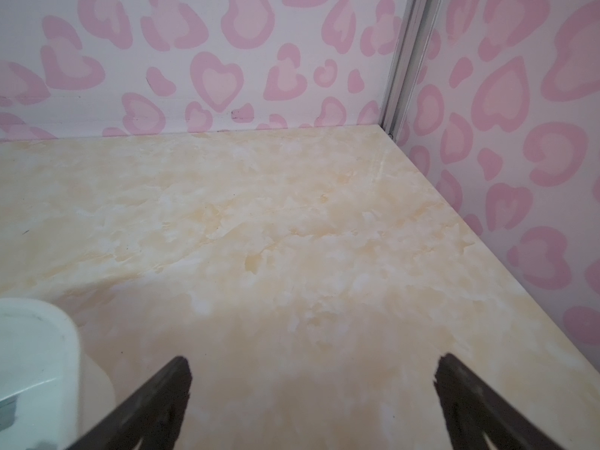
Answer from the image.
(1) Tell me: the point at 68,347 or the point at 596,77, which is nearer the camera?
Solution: point at 68,347
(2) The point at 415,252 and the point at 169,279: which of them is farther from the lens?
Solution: point at 415,252
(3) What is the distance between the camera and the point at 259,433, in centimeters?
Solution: 14.3
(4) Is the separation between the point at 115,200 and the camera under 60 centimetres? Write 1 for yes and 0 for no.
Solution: 1
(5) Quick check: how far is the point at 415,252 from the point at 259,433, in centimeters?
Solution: 19.3
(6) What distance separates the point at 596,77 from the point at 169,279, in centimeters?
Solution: 39.7
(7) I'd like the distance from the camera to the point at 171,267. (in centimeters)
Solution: 22.3
